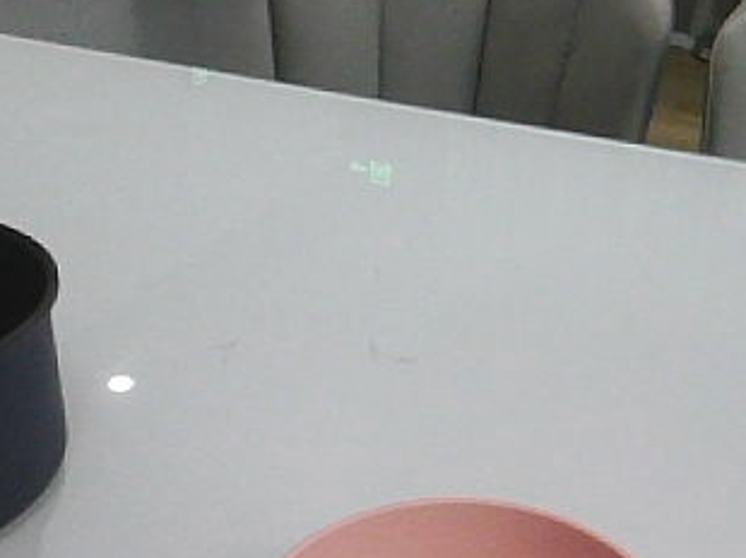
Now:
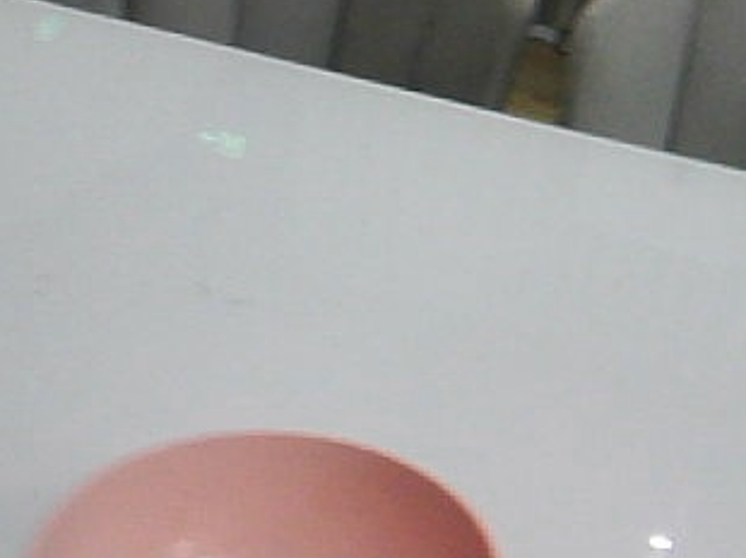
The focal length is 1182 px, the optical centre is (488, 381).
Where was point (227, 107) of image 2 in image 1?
[381, 161]
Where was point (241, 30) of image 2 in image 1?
[384, 73]
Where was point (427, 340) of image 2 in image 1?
[588, 387]
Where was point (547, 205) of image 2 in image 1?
[697, 238]
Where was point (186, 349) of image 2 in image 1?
[361, 410]
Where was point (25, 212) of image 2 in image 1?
[206, 283]
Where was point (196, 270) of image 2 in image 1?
[364, 329]
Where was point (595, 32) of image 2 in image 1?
[735, 47]
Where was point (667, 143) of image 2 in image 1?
out of view
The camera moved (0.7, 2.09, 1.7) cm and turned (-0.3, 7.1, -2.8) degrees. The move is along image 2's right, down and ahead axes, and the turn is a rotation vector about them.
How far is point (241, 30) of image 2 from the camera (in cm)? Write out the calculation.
Same point in image 1: (384, 73)
Lens distortion: small
Without the rotation = (384, 73) rotated by (0.3, -7.1, 2.8) degrees = (250, 52)
Shift in y = 52 - 30 = 22 px
Pixels from centre = 52 - 381 = -329 px
Depth = (focal length * move down - pixels from centre * move ahead) / shift = (1182 * 2.09 - (-329) * 1.7) / 22 = (2470.38 - (-559.3)) / 22 = 3029.68 / 22 = 137.7 cm
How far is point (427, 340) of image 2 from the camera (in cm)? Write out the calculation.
Same point in image 1: (588, 387)
Lens distortion: small
Without the rotation = (588, 387) rotated by (0.3, -7.1, 2.8) degrees = (441, 382)
Shift in y = 382 - 340 = 42 px
Pixels from centre = 382 - 381 = 1 px
Depth = (focal length * move down - pixels from centre * move ahead) / shift = (1182 * 2.09 - 1 * 1.7) / 42 = (2470.38 - 1.7) / 42 = 2468.68 / 42 = 58.8 cm
